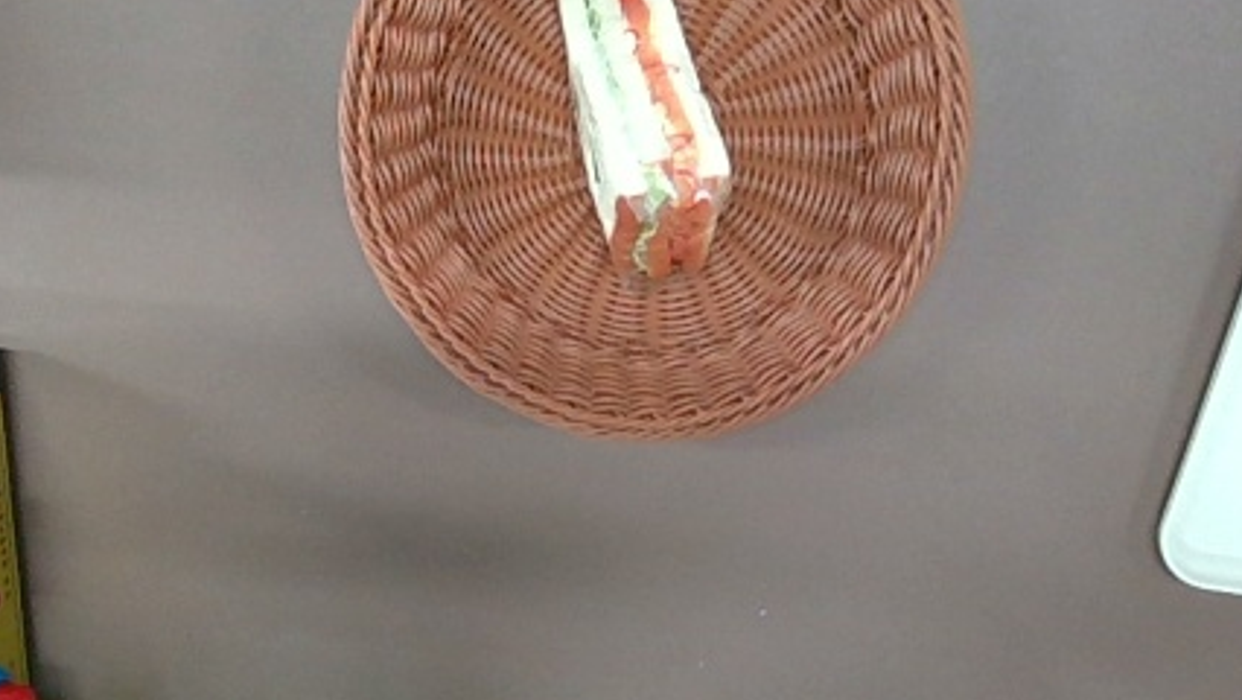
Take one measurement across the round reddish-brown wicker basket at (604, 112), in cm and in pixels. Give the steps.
True size ≈ 29.0 cm
Edge pixels: (342, 112), (969, 112)
Size in pixels = 969 − 342 = 627 px
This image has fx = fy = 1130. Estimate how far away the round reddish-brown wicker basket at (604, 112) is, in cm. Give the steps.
Distance = focal length × true size / size in pixels = 1130 × 29.0 / 627 = 52.3 cm
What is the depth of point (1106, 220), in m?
0.578
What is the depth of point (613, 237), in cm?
54.5
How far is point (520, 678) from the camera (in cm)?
69.4
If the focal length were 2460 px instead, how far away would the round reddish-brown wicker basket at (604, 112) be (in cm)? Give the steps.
Distance = focal length × true size / size in pixels = 2460 × 29.0 / 627 = 113.8 cm
